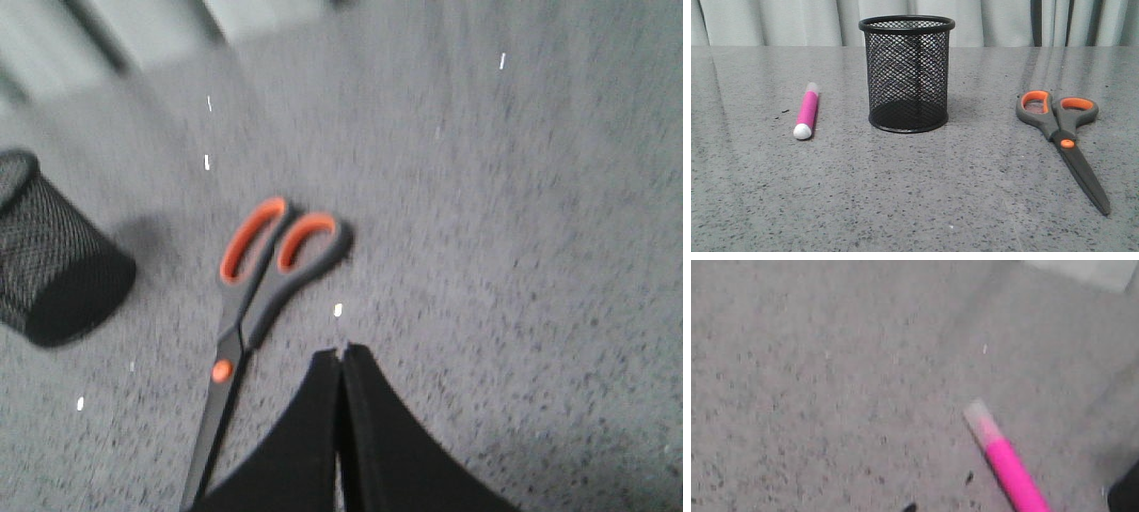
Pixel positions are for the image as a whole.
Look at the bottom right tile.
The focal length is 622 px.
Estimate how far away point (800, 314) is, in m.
0.43
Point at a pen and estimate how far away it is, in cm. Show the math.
Position in the image: (1028, 499)
Endpoints: (1011, 504), (1038, 489)
Apparent size = sqrt((1038 - 1011)**2 + (504 - 489)**2) = 31 px
Actual size ~ 1.7 cm
Depth = focal length * actual size / apparent size = 622 * 1.7 / 31 = 34.1 cm
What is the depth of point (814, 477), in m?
0.32
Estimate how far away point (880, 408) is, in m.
0.38
